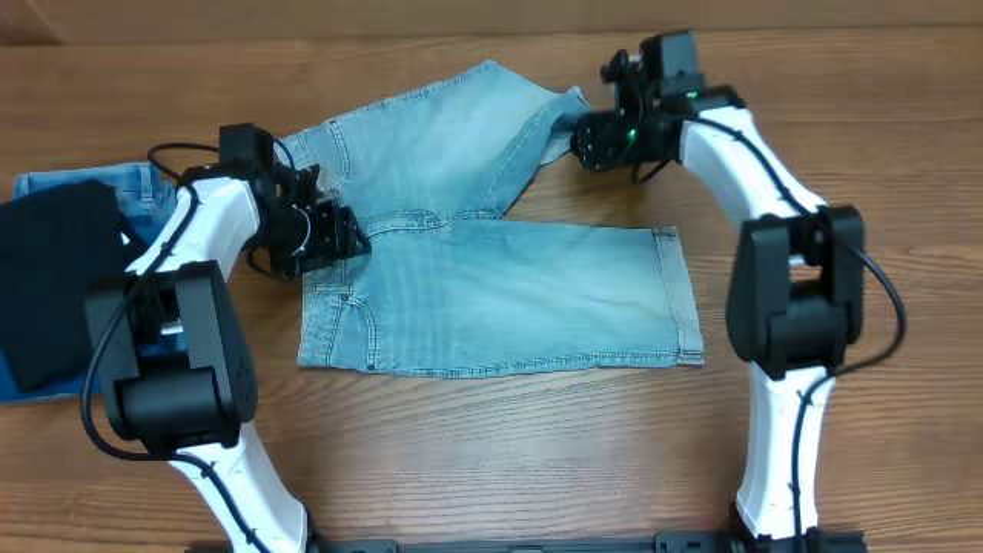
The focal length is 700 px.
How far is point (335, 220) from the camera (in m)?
0.837
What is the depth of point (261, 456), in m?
0.617
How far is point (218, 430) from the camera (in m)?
0.518
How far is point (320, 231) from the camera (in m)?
0.842
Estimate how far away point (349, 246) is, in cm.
84.4
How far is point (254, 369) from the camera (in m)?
0.555
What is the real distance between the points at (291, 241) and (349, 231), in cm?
7.7
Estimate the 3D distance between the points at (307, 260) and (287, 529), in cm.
31.8
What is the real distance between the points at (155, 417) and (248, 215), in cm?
22.1
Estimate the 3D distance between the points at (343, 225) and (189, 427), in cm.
38.5
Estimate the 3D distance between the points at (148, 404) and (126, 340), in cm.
4.8
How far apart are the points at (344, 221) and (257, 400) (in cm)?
34.4
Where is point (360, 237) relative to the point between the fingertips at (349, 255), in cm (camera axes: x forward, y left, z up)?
-3.3, -2.1, 2.3
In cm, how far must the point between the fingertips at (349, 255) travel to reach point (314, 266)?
8.5
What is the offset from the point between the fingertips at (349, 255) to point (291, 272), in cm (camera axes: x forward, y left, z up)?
-5.6, 6.2, -2.3
